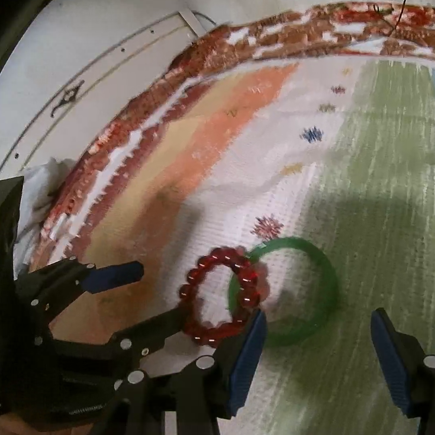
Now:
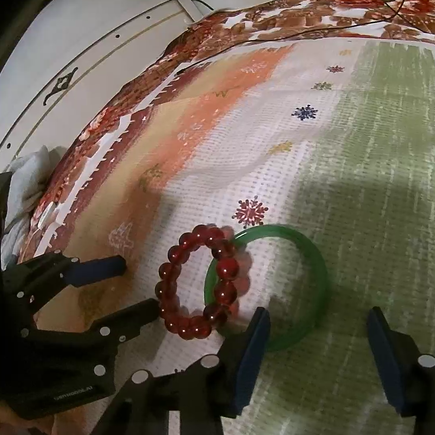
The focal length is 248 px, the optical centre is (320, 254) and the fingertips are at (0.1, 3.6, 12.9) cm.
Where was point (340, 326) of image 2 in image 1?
[348, 323]
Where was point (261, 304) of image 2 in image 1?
[278, 306]
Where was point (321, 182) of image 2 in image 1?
[329, 200]
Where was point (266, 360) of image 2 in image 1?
[283, 356]
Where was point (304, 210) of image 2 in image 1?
[315, 225]
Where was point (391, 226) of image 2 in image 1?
[391, 238]
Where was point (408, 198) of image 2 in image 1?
[406, 213]
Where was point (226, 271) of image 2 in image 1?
[247, 280]
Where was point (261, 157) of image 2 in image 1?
[274, 178]
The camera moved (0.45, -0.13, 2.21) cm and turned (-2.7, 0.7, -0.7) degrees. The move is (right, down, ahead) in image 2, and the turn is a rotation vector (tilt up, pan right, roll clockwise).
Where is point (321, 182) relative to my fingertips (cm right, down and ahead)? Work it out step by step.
Match in image 1: (329, 200)
Lens distortion: small
With the camera's turn undone = (329, 200) rotated by (2.7, -0.7, 0.7) degrees = (327, 188)
Shift in x = 327 - 321 = 6 px, too small to triangulate
Depth by eye ≈ 15.9 cm
Right of the camera ≈ 0.1 cm
Down from the camera ≈ -4.8 cm
Offset = (right, down, depth) - fingertips = (0.1, -4.8, 15.9) - (0.1, 3.6, 12.9) = (0.0, -8.4, 3.0) cm
Between the fingers? no
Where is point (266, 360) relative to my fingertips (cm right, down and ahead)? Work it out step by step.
Match in image 1: (283, 356)
Lens distortion: too large to triangulate
Depth by eye ≈ 11.6 cm
Right of the camera ≈ -2.7 cm
Down from the camera ≈ 5.4 cm
Offset = (right, down, depth) - fingertips = (-2.7, 5.4, 11.6) - (0.1, 3.6, 12.9) = (-2.8, 1.8, -1.3) cm
Between the fingers? maybe
